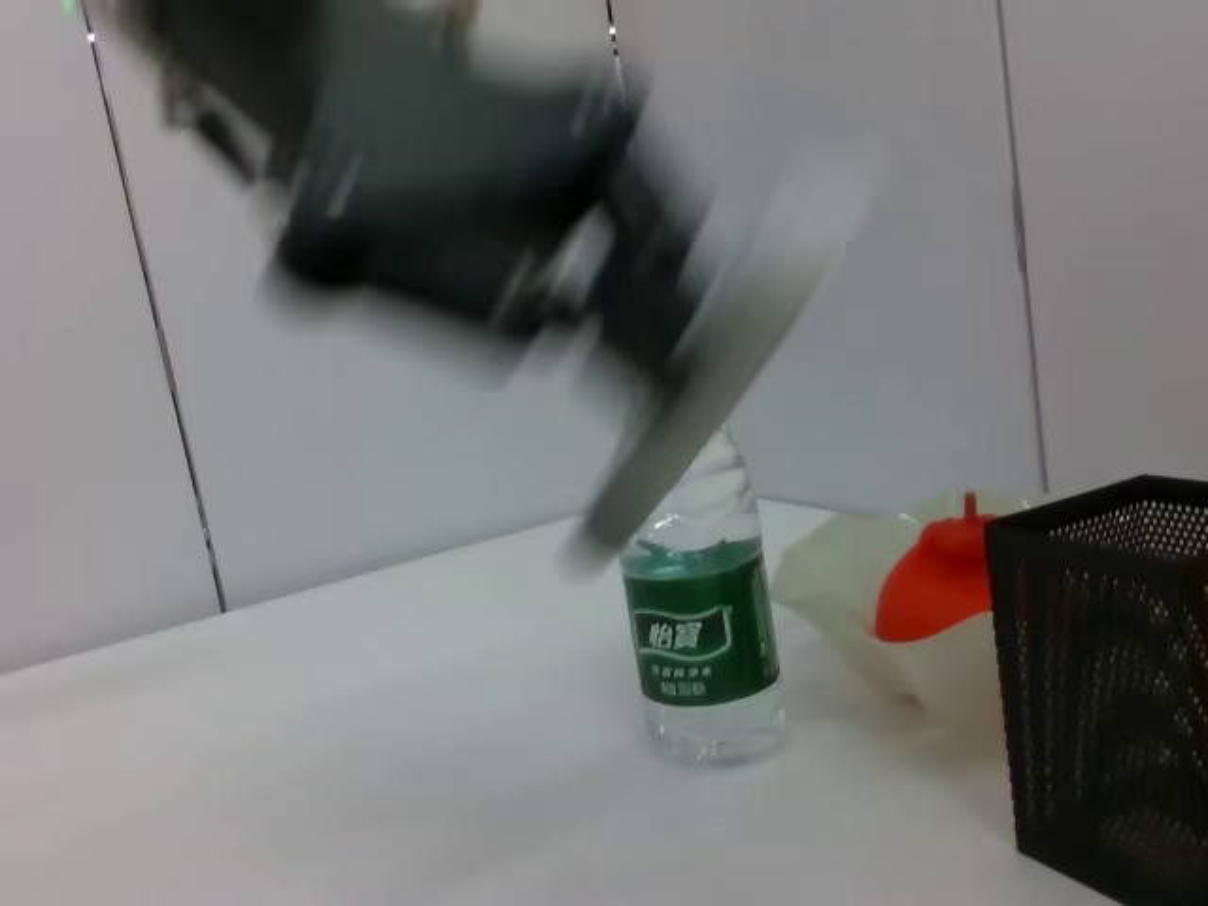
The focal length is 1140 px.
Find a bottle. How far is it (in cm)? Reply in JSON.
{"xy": [693, 561], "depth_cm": 44.5}
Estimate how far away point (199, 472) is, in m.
0.859
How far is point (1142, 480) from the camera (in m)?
0.374
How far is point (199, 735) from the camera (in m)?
0.605
